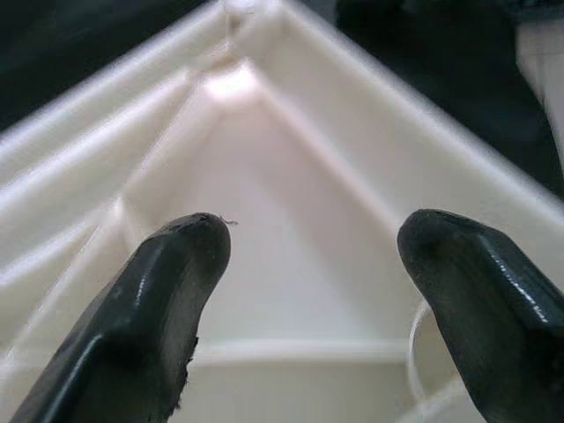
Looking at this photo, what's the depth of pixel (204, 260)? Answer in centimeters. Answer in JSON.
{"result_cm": 8}
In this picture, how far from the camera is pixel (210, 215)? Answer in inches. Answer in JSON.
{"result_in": 4}
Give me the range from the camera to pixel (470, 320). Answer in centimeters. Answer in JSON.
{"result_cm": 7}
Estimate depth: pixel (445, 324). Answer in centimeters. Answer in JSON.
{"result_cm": 8}
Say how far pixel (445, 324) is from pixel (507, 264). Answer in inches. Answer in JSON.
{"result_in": 1}
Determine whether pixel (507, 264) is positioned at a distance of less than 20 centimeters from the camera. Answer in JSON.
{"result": true}
